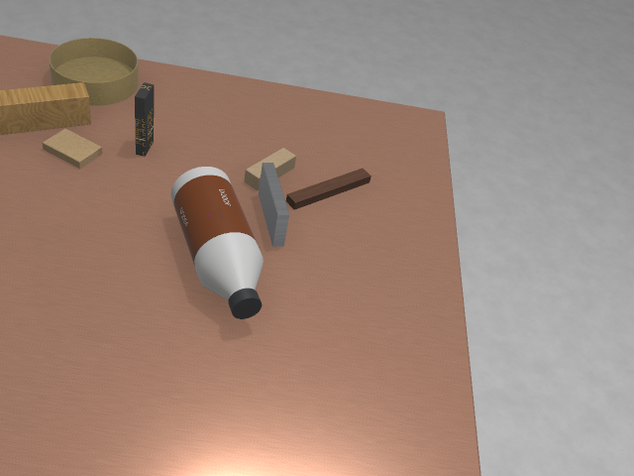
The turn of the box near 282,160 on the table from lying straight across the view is 50 deg.
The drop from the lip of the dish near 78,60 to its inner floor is 2.8 centimetres.
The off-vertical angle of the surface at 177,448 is 90 deg.
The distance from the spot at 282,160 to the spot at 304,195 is 5.9 centimetres.
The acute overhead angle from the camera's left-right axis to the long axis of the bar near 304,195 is 36 deg.
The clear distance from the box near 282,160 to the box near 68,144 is 17.4 centimetres.
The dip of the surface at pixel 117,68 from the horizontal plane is 0 deg.
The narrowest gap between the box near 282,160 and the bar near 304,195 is 3.5 centimetres.
